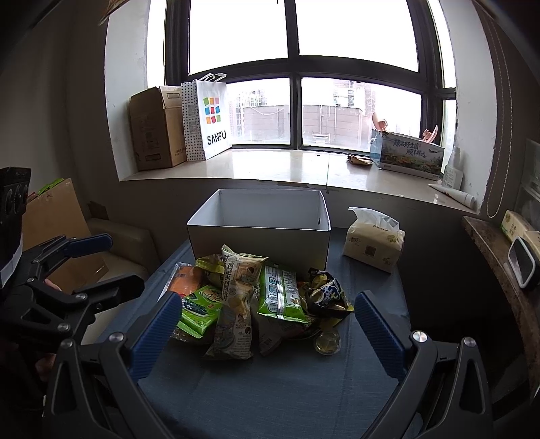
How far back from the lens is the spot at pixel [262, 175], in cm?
63.6 centimeters

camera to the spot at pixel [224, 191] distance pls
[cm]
57.4 centimeters

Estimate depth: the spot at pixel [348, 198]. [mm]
545 millimeters

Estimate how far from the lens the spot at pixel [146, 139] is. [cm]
78.2 centimeters

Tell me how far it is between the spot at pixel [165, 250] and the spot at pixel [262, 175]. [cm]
60.7 centimeters

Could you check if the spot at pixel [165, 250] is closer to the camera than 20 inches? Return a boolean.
false

